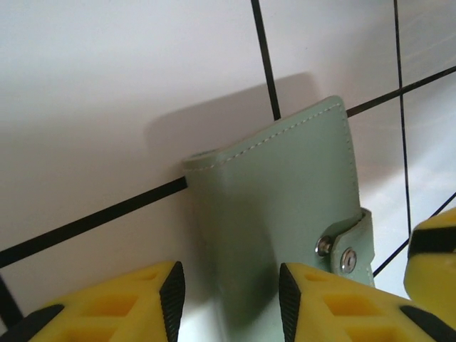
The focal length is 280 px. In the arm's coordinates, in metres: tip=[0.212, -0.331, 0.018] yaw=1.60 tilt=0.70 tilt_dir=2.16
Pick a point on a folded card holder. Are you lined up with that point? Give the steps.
Folded card holder: pixel (285, 186)
Where the gripper would land if it went straight down: (230, 275)
Offset right in the picture ≈ 0.016 m
Offset up in the picture ≈ 0.030 m
Picture right, in the arm's axes = (cos(yaw), sin(yaw)) = (cos(1.60), sin(1.60)) = (-0.029, 1.000)
Picture up, in the arm's axes = (-sin(yaw), cos(yaw)) = (-1.000, -0.029)
Move = offset right * picture right + offset up * picture up = 0.016 * (-0.029, 1.000) + 0.030 * (-1.000, -0.029) = (-0.030, 0.015) m
New position = tip + move = (0.212, -0.331) + (-0.030, 0.015) = (0.182, -0.316) m
Length of the move = sqrt((-0.030)^2 + 0.015^2) = 0.034 m
Lined up (within 0.02 m)? 0.034 >= 0.02, so no
